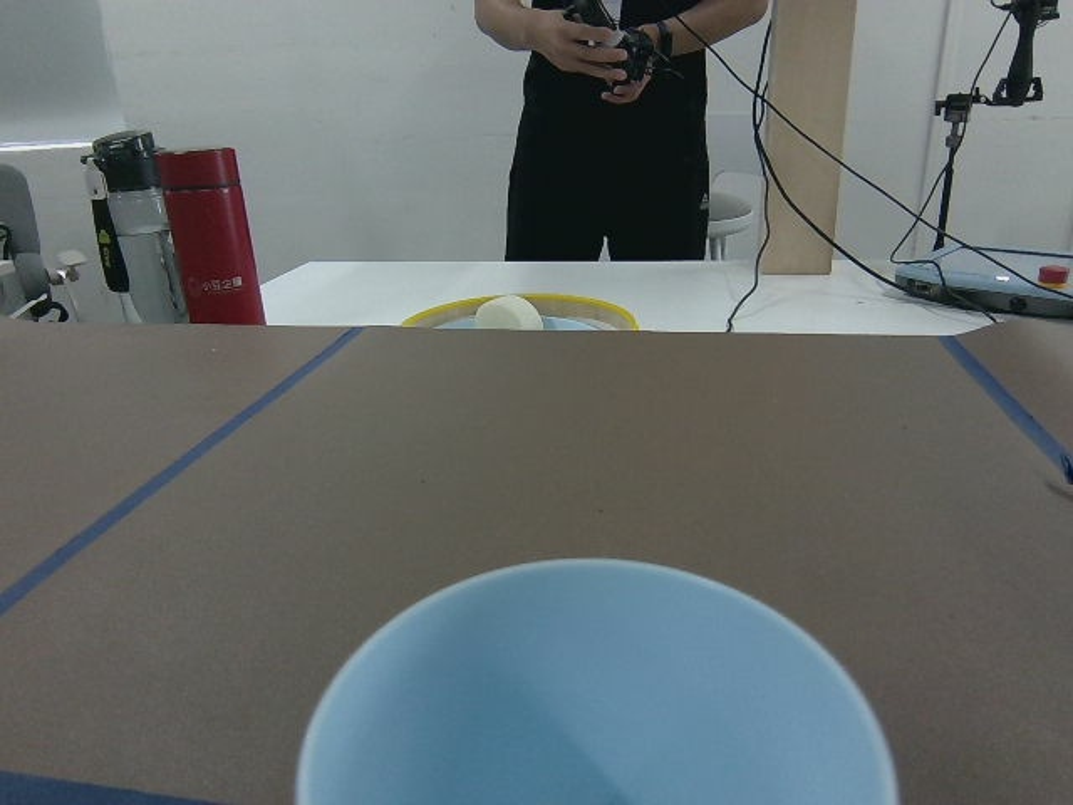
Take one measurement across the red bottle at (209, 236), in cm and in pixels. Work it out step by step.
Real span ≈ 6.0 cm
Edges: (175, 243), (247, 230)
Span in the image = √((247 - 175)² + (243 - 230)²) = 73 px
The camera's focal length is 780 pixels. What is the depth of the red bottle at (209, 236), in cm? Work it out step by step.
Depth = focal length × real span / span in the image = 780 × 6.0 / 73 = 64.1 cm
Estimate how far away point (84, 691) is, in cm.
24.0
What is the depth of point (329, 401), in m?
0.45
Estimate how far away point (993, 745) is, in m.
0.21
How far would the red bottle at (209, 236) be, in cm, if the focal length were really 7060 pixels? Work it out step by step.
Depth = focal length × real span / span in the image = 7060 × 6.0 / 73 = 580.3 cm
